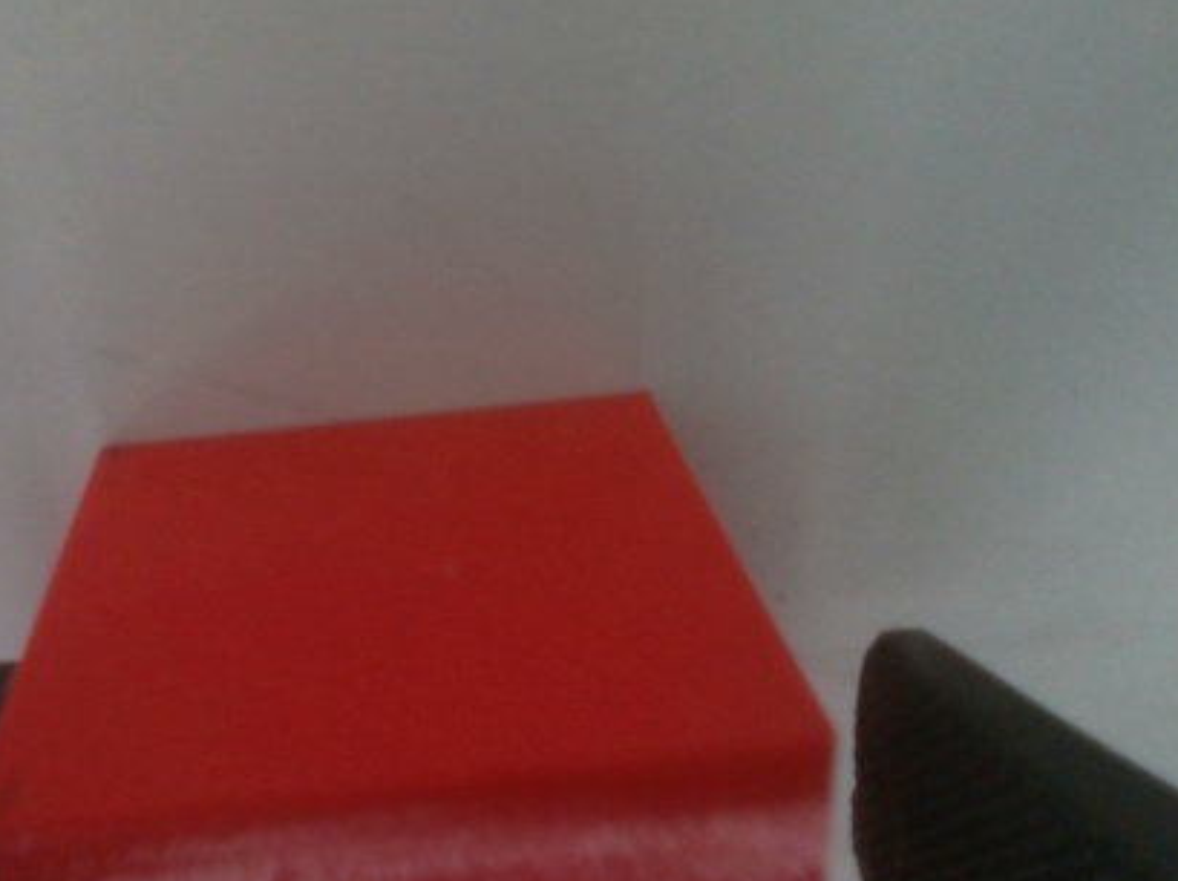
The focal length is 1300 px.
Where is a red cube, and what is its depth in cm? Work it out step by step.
Location: (413, 703)
Opposite edges: (18, 665), (793, 665)
Size in the image = 793 - 18 = 775 px
Actual size ~ 5.4 cm
Depth = focal length * actual size / size in the image = 1300 * 5.4 / 775 = 9.1 cm
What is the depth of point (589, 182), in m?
0.116
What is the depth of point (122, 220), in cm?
10.8
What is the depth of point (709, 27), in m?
0.112
